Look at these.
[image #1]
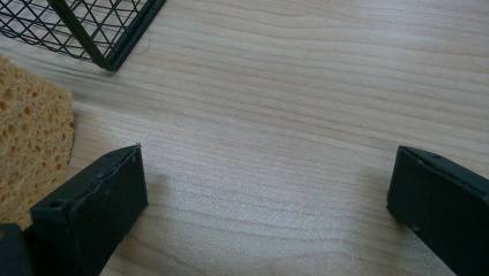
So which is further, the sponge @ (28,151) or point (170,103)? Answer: Point (170,103)
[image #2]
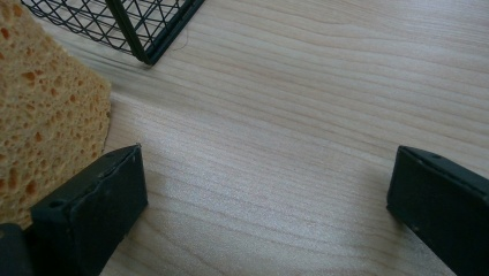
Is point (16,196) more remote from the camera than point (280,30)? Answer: Nope
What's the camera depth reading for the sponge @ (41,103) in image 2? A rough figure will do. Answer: 0.07 meters
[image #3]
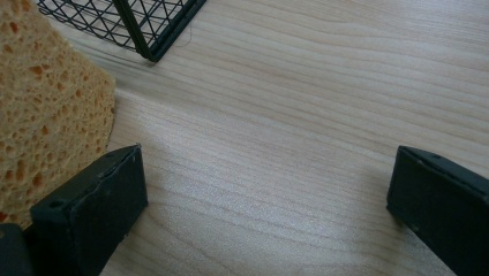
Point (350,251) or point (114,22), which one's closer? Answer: Point (350,251)
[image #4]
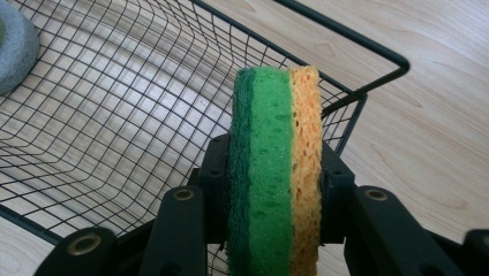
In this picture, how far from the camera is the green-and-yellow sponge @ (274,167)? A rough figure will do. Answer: 0.07 meters
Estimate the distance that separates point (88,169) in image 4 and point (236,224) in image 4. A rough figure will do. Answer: 0.17 meters
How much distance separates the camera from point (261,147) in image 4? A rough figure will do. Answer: 0.07 meters
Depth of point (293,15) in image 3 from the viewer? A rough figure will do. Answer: 0.14 meters
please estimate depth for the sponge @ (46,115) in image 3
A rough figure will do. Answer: 0.07 meters
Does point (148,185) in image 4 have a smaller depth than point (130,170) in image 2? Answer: Nope
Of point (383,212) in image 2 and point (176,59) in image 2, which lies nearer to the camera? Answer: Point (383,212) in image 2
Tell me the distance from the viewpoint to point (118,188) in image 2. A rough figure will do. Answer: 0.07 meters
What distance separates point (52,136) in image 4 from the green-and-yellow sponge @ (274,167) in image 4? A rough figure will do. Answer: 0.21 meters
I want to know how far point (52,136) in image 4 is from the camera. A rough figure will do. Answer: 0.20 meters
